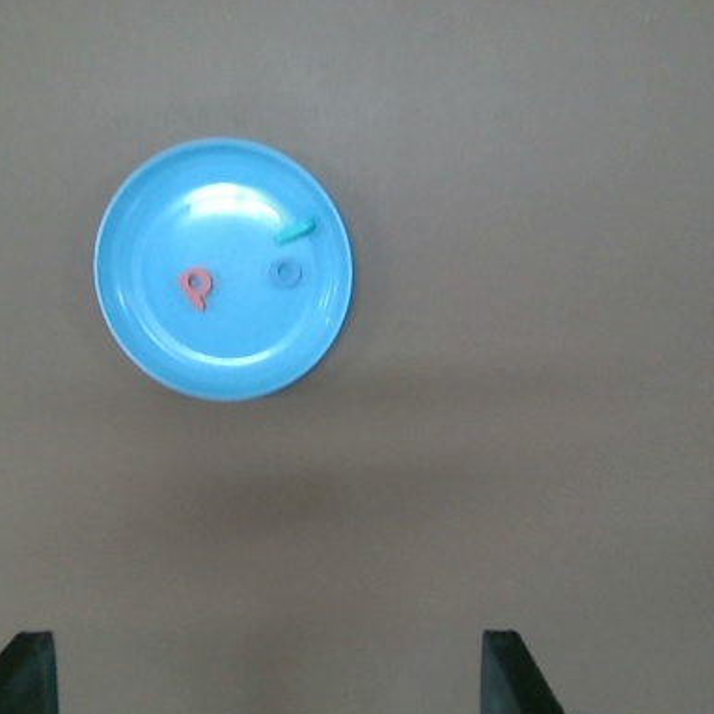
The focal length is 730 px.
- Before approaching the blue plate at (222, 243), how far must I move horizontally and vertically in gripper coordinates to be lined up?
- 6.4cm to the left / 12.8cm up
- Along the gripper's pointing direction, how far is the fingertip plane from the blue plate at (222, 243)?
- 41.1cm
